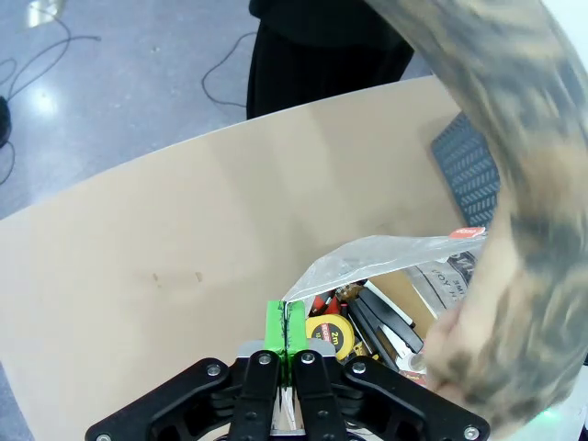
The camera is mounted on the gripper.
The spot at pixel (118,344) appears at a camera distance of 298 millimetres.
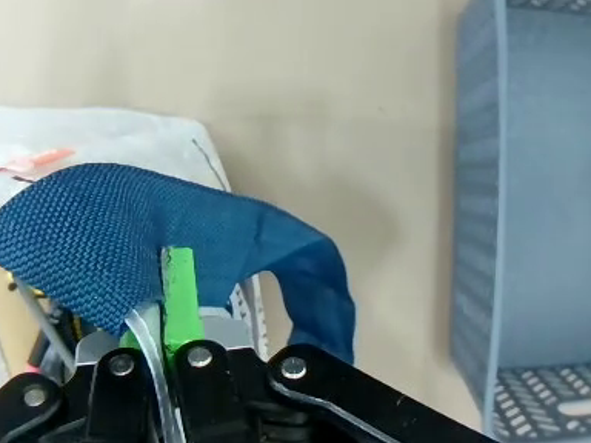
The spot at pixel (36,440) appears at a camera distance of 93 millimetres.
